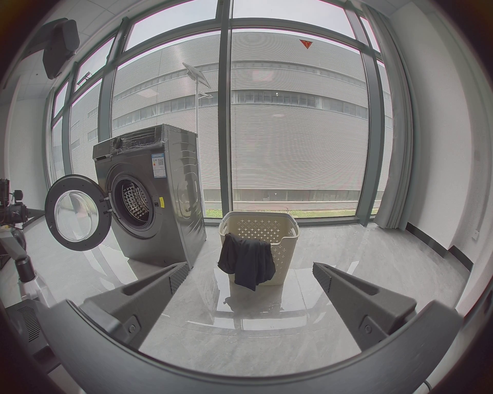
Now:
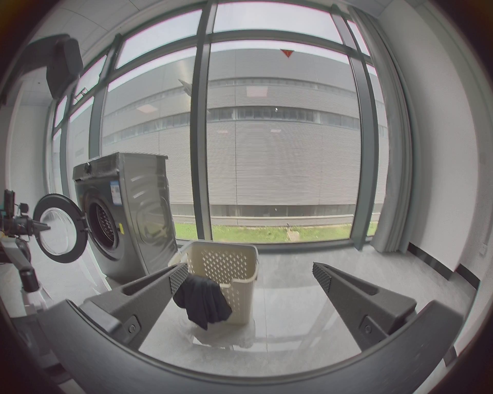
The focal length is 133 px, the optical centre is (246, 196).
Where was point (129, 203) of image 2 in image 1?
[172, 175]
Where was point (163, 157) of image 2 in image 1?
[194, 135]
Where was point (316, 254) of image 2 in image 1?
[327, 227]
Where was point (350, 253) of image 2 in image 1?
[357, 227]
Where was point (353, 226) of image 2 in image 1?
[359, 205]
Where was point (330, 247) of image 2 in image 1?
[338, 222]
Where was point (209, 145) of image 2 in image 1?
[233, 125]
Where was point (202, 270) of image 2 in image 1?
hidden
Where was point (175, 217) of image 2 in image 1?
hidden
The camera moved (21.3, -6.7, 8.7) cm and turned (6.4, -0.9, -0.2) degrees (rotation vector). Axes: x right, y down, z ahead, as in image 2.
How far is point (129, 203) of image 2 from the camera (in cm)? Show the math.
Same point in image 1: (172, 175)
Lens distortion: too large to triangulate
Depth by eye ≈ 50.4 cm
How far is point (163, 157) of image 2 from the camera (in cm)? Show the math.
Same point in image 1: (194, 135)
Lens distortion: too large to triangulate
Depth by eye ≈ 77.2 cm
